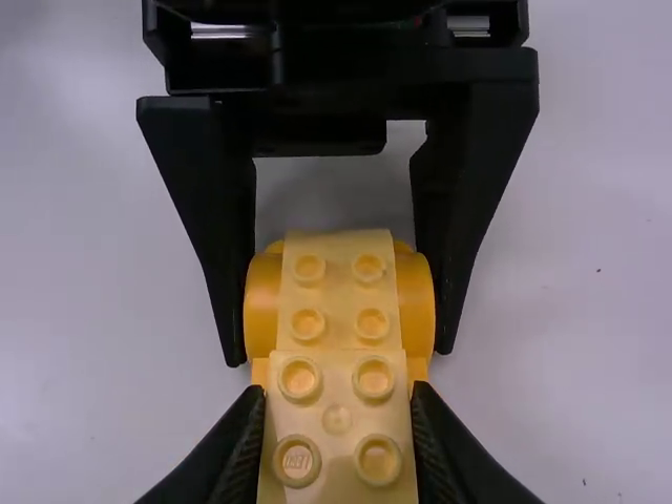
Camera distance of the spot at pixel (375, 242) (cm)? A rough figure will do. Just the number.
12
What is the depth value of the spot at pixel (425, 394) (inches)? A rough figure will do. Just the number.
3
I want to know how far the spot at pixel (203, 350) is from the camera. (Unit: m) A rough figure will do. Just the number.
0.15
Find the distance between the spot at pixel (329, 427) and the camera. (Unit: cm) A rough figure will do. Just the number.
9
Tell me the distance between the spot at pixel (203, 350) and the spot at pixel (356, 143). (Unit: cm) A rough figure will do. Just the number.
9
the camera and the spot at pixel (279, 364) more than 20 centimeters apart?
No.
